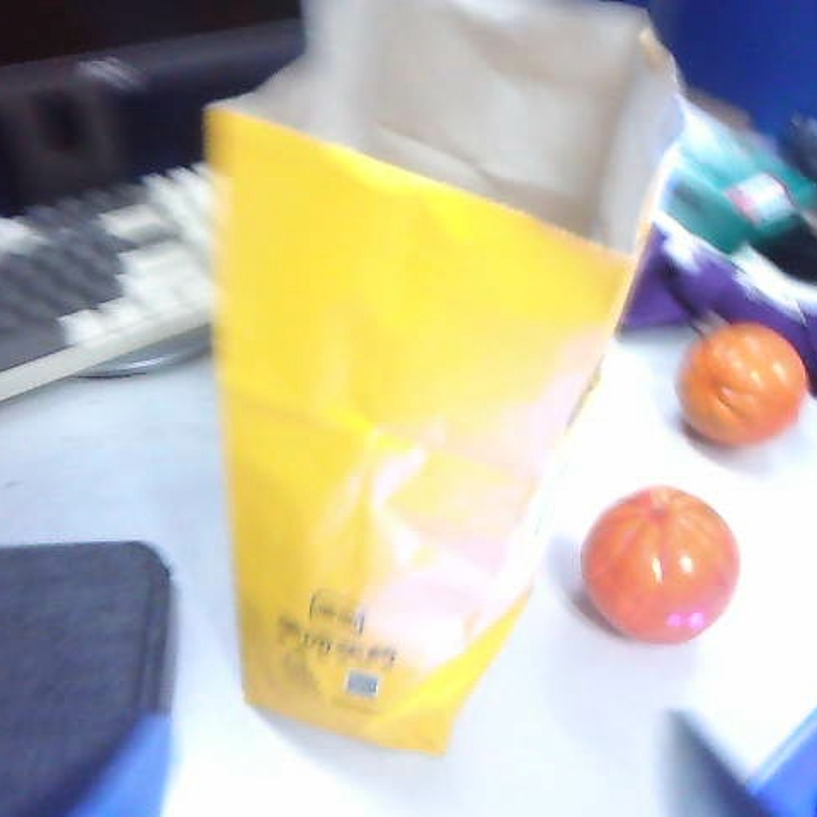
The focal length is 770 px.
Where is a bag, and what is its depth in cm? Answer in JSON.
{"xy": [429, 182], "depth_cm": 16.3}
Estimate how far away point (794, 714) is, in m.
0.382
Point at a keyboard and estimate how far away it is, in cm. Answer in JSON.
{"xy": [55, 290], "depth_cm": 48.9}
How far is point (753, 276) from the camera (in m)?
0.570
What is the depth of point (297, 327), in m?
0.193
